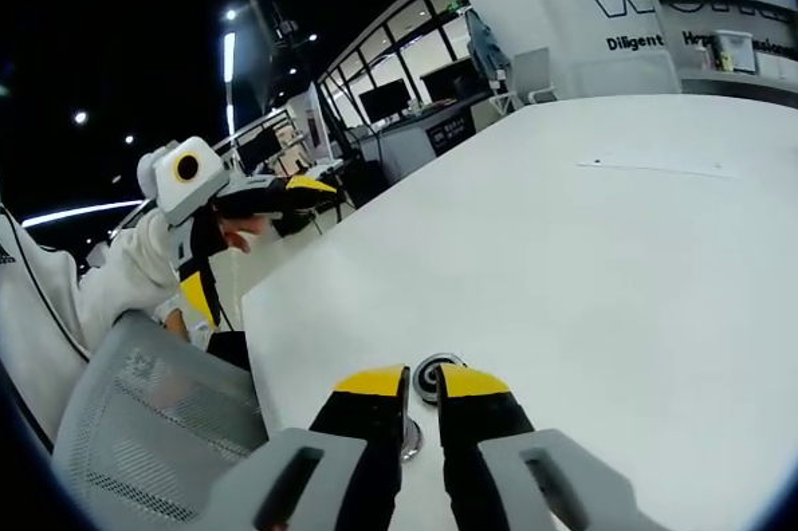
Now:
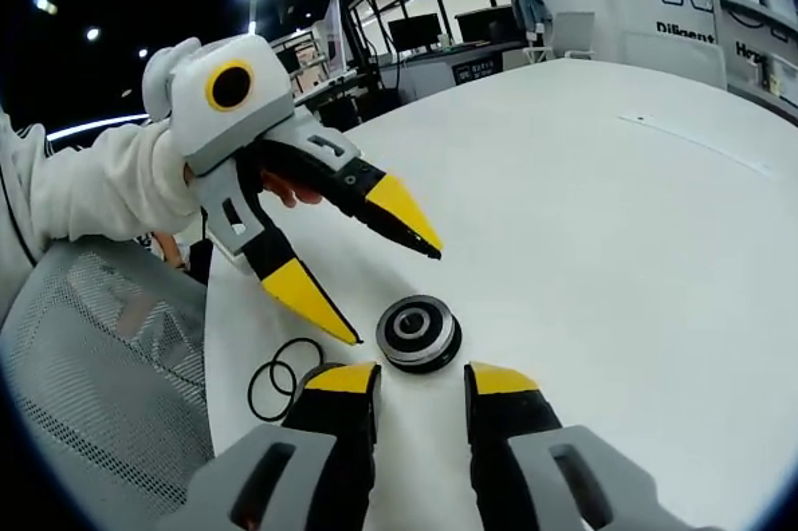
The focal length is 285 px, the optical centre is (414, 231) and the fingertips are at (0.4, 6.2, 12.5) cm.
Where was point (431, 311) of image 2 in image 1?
[447, 362]
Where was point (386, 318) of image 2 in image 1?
[419, 371]
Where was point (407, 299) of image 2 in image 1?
[431, 357]
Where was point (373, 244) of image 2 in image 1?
[385, 315]
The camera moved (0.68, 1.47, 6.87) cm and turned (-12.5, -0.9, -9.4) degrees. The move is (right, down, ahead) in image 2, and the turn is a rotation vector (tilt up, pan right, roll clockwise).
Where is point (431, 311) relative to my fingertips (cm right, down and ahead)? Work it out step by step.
In image 1: (447, 362)
Lens distortion: too large to triangulate
Estimated depth ≈ 14.2 cm
Right of the camera = (x − centre x) × depth / focal length = (431 − 414) × 14.2 / 285 = 0.8 cm
Down from the camera = (y − centre y) × depth / focal length = (311 − 231) × 14.2 / 285 = 4.0 cm
Offset = (right, down, depth) − fingertips = (0.8, 4.0, 14.2) − (0.4, 6.2, 12.5) = (0.4, -2.2, 1.7) cm
Between the fingers? no
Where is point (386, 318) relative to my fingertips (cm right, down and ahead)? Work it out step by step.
In image 1: (419, 371)
Lens distortion: too large to triangulate
Estimated depth ≈ 14.8 cm
Right of the camera ≈ -1.5 cm
Down from the camera ≈ 4.7 cm
Offset = (right, down, depth) − fingertips = (-1.5, 4.7, 14.8) − (0.4, 6.2, 12.5) = (-1.9, -1.5, 2.3) cm
Between the fingers? no
